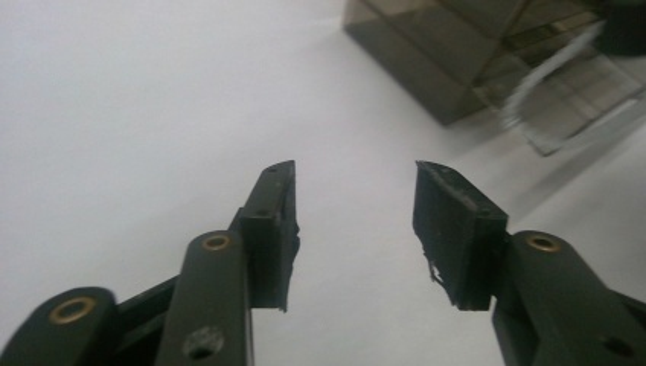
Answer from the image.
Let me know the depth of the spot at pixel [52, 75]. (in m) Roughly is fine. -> The estimated depth of the spot at pixel [52, 75] from the camera is 0.22 meters.
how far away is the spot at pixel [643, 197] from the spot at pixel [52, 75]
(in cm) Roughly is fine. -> The 3D distance between the spot at pixel [52, 75] and the spot at pixel [643, 197] comes to 43 centimeters.
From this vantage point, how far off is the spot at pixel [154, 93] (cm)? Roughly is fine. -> The camera sees the spot at pixel [154, 93] at a depth of 22 centimeters.
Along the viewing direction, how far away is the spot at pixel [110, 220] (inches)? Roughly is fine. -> The spot at pixel [110, 220] lies at roughly 7 inches from the camera.
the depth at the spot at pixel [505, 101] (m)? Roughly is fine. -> In camera coordinates, the spot at pixel [505, 101] has a depth of 0.20 meters.
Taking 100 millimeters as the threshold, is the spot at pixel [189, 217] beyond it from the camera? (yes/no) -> yes
